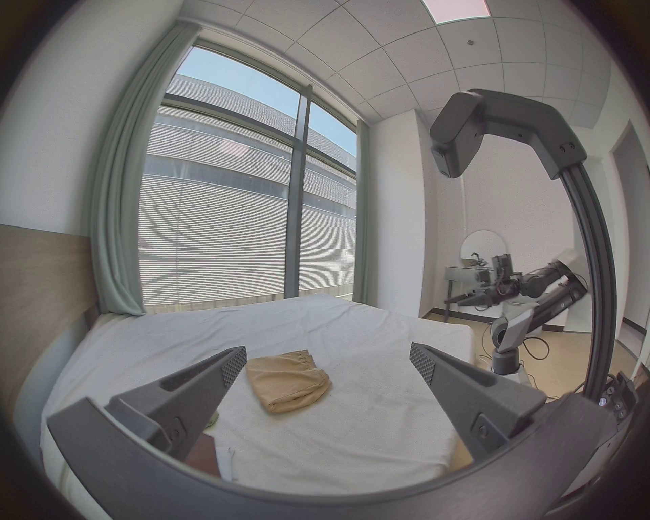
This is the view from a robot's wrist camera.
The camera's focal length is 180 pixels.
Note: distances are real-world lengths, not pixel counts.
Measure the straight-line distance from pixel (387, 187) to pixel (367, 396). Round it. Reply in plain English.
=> Somewhere around 234 cm.
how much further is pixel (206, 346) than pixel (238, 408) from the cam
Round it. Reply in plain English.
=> 27 cm more distance.
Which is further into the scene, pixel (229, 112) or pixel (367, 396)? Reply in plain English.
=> That's pixel (229, 112).
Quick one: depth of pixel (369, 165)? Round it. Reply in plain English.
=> Depth: 234 cm.
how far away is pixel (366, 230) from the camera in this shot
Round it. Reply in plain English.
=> Roughly 231 cm.
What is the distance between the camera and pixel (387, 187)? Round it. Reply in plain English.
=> The camera is 219 cm from pixel (387, 187).
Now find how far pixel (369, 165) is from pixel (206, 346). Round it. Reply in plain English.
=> Roughly 272 cm.
